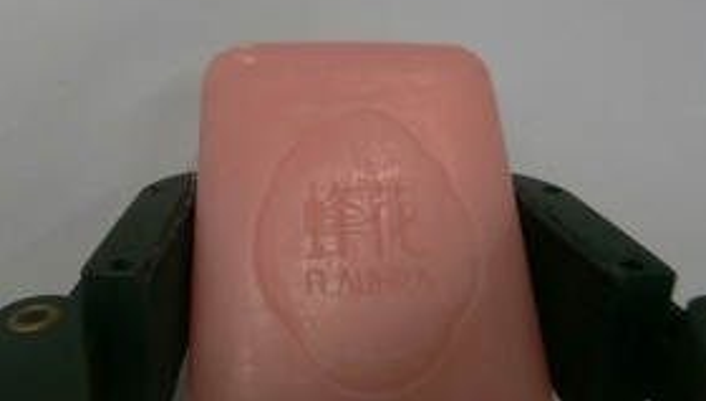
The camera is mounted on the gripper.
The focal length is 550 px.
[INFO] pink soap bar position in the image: x=366, y=268
